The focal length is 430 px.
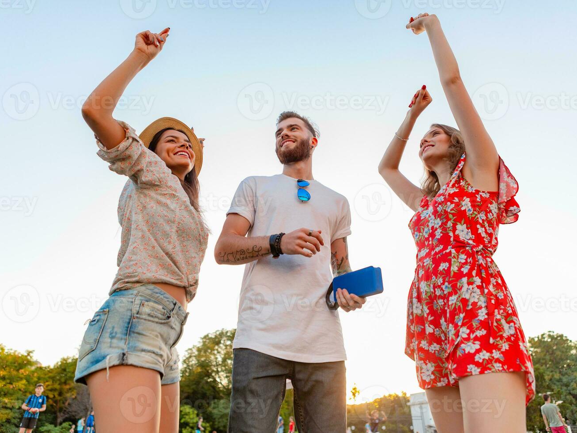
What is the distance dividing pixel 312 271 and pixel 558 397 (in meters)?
44.9

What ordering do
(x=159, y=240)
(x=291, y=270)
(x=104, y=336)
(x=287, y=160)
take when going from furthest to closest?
(x=287, y=160)
(x=291, y=270)
(x=159, y=240)
(x=104, y=336)

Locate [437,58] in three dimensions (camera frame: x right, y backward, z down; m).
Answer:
(0.91, -2.65, -0.96)

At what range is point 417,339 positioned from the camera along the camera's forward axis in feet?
8.04

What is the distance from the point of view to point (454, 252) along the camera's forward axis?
2361 mm

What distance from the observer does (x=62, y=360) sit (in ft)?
157

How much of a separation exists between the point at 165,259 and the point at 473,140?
1816 millimetres

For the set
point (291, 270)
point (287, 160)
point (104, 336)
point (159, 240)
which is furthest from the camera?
point (287, 160)

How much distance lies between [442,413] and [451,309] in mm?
567

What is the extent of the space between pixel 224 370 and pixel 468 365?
47.9 meters

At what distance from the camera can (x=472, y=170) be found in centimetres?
255

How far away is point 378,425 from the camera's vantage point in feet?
48.9

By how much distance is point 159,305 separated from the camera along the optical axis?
75.1 inches

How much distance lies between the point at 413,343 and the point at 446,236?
26.0 inches

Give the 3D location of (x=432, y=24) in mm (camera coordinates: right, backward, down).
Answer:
(933, -2799, -1240)

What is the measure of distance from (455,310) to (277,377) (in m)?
0.97

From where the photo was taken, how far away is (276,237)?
7.81 feet

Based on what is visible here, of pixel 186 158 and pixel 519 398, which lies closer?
pixel 519 398

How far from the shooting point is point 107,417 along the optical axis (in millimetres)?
1603

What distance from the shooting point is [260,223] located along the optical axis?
2.71 m

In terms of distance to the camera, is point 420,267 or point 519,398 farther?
point 420,267

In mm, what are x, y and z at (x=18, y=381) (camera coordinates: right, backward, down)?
(-25102, -40039, 15389)

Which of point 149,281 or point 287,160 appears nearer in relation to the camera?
point 149,281
